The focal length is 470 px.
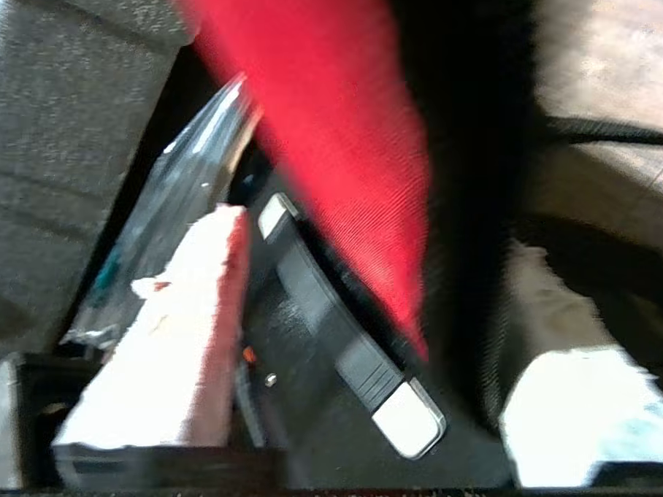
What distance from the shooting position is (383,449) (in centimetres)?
21.0

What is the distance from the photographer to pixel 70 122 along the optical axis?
631 millimetres

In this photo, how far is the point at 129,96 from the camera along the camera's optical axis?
2.136 ft

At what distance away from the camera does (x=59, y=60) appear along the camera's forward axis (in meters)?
0.58

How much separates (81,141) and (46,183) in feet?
0.27

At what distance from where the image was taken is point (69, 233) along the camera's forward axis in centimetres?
71.1

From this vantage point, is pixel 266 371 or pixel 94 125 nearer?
pixel 266 371

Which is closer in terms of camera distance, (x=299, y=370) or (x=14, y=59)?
(x=299, y=370)

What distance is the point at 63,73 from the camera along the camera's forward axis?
23.44 inches

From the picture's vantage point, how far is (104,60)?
0.61 meters

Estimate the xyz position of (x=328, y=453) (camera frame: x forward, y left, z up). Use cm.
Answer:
(22.9, 0.2, -10.0)

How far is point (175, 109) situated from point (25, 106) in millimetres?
194

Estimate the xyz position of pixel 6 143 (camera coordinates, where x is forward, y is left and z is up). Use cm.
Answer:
(60.5, 43.1, 13.9)

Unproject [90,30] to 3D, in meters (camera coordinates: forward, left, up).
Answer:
(0.584, 0.306, 0.276)

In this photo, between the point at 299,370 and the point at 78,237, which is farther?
the point at 78,237

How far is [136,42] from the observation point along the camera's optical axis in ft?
2.03

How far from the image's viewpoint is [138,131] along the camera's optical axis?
0.68 metres

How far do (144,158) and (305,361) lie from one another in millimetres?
578

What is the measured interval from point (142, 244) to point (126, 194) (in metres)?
0.09

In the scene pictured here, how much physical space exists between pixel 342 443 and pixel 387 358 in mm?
48

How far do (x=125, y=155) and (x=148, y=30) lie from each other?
18.0 cm
